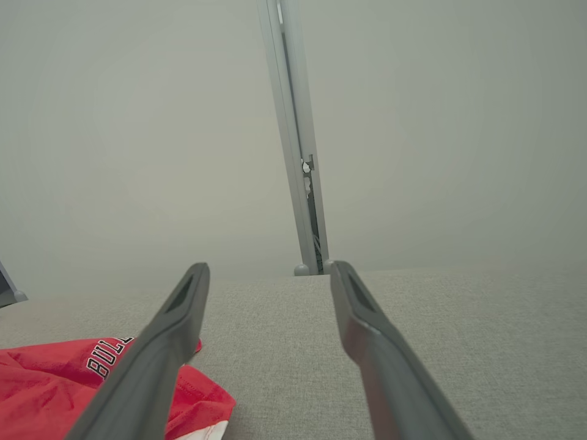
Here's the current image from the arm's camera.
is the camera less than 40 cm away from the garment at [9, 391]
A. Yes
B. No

A. Yes

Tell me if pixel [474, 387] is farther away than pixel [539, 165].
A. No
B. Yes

A. No

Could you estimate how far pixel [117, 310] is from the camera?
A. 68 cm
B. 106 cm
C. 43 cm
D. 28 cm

C. 43 cm

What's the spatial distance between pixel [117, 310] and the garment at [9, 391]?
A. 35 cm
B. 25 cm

B. 25 cm

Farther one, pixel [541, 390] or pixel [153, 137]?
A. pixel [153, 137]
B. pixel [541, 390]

A. pixel [153, 137]

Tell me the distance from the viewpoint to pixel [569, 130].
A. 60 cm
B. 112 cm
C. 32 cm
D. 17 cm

A. 60 cm

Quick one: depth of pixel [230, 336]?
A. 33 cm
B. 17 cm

A. 33 cm

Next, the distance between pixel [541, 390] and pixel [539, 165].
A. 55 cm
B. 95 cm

A. 55 cm

